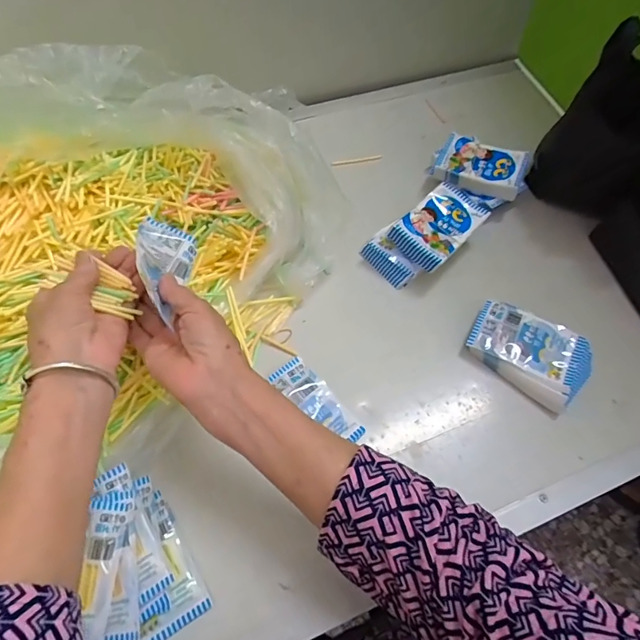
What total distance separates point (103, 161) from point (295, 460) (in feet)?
1.229

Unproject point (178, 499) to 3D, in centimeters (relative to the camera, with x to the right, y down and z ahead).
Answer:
(-12.5, 15.9, 39.3)

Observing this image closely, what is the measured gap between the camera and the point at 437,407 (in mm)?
451

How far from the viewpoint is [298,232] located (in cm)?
50.4

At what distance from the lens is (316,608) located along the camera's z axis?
1.176 ft

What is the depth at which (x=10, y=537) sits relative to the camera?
25.2 centimetres

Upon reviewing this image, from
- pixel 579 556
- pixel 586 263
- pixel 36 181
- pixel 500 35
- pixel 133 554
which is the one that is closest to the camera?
pixel 133 554

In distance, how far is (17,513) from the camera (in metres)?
0.259

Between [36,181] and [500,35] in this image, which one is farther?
[500,35]

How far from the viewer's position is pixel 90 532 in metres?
0.343

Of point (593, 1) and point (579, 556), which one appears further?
point (579, 556)

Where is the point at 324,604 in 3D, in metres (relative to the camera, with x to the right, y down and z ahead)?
(0.004, 0.229, 0.358)

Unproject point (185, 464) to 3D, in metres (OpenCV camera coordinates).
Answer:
(-0.121, 0.131, 0.403)

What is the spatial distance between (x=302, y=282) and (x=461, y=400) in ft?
0.681

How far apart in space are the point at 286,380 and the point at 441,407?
6.26 inches

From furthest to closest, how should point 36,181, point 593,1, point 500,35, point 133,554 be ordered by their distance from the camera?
point 500,35 > point 593,1 > point 36,181 > point 133,554

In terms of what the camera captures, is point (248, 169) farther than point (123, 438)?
Yes

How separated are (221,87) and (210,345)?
0.269 metres

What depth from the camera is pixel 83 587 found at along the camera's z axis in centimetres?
33.4

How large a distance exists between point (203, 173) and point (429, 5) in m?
0.683

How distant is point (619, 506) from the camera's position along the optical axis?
101.3cm

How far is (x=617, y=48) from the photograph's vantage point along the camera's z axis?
46.7cm

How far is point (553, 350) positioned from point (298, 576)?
1.084 ft
